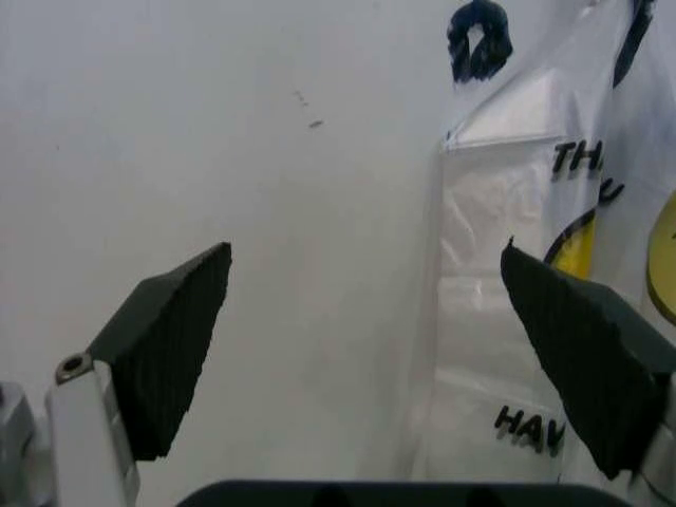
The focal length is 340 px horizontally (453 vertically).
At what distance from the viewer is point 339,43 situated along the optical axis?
28.6 centimetres

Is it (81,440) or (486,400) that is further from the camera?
(486,400)

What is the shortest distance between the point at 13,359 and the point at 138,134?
0.625 ft

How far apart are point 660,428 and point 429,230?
25.2 cm

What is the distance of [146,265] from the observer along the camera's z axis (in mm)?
298

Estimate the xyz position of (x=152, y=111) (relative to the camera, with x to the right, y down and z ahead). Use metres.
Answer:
(-0.151, -0.088, 0.275)

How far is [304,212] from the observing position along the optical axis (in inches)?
12.17

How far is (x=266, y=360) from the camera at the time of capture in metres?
0.33

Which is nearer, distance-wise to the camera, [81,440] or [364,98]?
[81,440]

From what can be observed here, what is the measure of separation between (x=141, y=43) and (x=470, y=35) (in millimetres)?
274

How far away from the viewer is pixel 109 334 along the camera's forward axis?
7.9cm

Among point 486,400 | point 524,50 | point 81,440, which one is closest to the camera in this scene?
point 81,440

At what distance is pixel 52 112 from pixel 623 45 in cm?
47.1

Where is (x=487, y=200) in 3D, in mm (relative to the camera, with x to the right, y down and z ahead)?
(127, -35, 292)

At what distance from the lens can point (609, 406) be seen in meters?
0.08

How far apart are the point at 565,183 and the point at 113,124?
36.3 centimetres

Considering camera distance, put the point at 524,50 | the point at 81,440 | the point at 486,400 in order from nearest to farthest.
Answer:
the point at 81,440 → the point at 486,400 → the point at 524,50

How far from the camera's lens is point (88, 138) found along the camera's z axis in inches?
10.71

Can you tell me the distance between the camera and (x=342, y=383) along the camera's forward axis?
34.2 centimetres

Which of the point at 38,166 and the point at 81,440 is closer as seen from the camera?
the point at 81,440

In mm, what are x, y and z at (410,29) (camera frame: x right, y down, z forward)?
(62, -145, 292)

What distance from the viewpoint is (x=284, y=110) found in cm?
29.0

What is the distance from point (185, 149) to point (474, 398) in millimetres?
283
